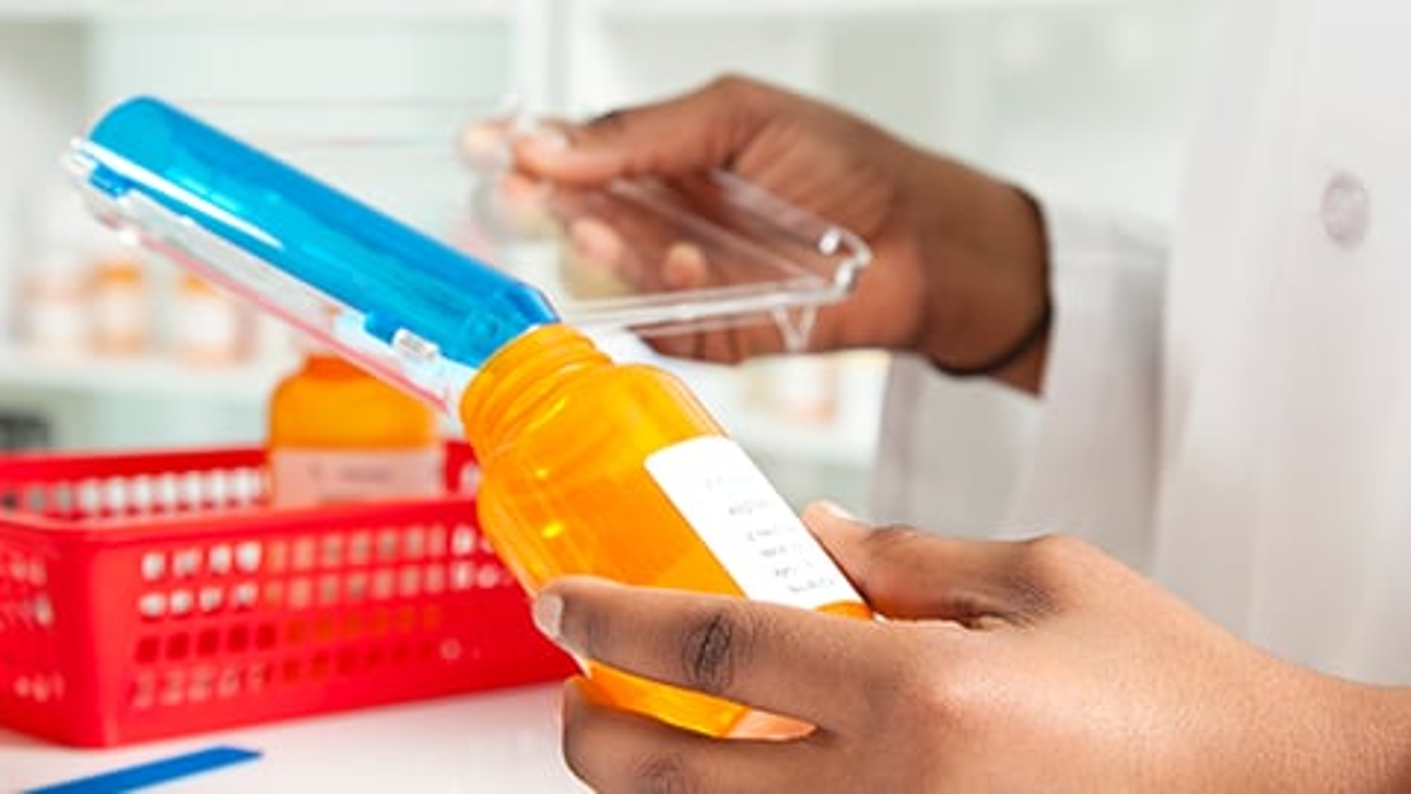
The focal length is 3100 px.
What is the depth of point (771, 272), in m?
0.824
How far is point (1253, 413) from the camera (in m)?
0.794
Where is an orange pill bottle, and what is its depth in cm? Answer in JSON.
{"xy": [633, 495], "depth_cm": 58.5}
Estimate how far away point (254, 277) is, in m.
0.666
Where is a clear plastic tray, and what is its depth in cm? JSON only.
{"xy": [559, 224], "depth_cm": 82.8}
